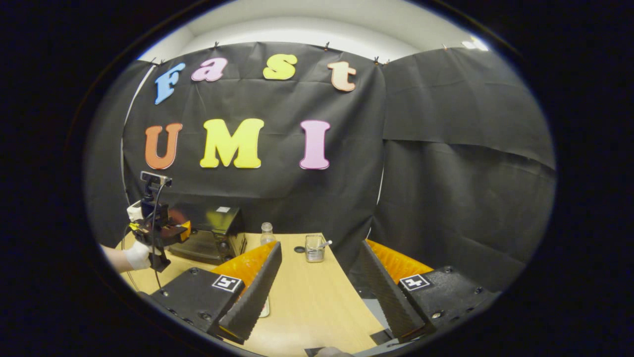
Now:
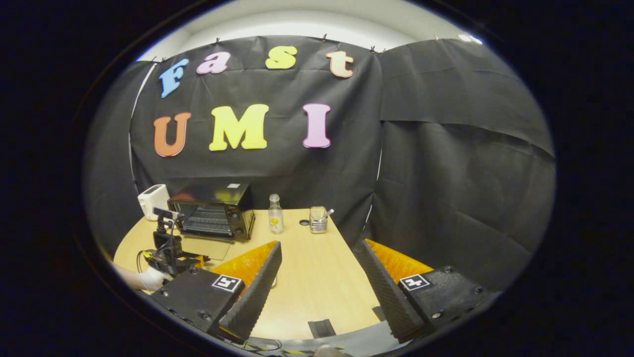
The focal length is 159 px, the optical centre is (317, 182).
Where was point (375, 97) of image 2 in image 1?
[377, 113]
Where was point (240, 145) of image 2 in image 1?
[233, 163]
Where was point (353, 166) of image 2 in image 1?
[352, 188]
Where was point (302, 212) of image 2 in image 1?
[298, 238]
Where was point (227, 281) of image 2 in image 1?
on the gripper
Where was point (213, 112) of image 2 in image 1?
[205, 125]
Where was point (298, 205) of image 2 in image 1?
[293, 229]
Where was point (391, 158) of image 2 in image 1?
[393, 180]
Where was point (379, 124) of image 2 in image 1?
[381, 144]
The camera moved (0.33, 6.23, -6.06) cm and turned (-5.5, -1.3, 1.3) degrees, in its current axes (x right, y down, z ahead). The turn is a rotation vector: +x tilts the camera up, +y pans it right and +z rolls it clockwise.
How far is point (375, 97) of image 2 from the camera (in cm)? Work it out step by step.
Match in image 1: (377, 113)
Lens distortion: too large to triangulate
Depth ≈ 89.3 cm
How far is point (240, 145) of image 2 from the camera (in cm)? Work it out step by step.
Match in image 1: (233, 163)
Lens distortion: too large to triangulate
Depth ≈ 82.1 cm
